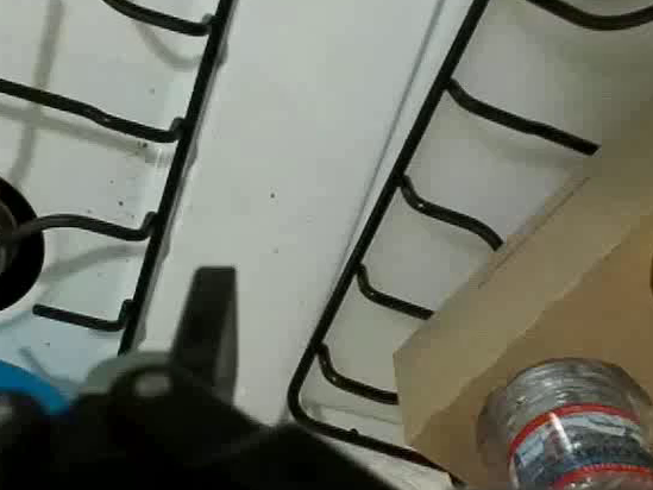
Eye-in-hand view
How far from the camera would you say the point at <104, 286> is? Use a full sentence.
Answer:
Looking through the camera, the point at <104, 286> is about 521mm away.
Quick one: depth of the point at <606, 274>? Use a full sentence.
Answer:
The camera is separated from the point at <606, 274> by 379mm.
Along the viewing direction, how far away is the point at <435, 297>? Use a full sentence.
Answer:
In camera coordinates, the point at <435, 297> has a depth of 510mm.
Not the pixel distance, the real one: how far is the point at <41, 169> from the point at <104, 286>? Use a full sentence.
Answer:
The actual distance between the point at <41, 169> and the point at <104, 286> is close to 81mm.
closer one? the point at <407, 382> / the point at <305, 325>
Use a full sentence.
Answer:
Of the point at <407, 382> and the point at <305, 325>, the lower depth value goes to the point at <407, 382>.
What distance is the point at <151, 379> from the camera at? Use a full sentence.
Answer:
The distance between the lens and the point at <151, 379> is 115mm.
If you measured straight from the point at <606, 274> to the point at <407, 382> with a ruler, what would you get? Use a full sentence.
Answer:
The distance separating the point at <606, 274> and the point at <407, 382> is roughly 120mm.
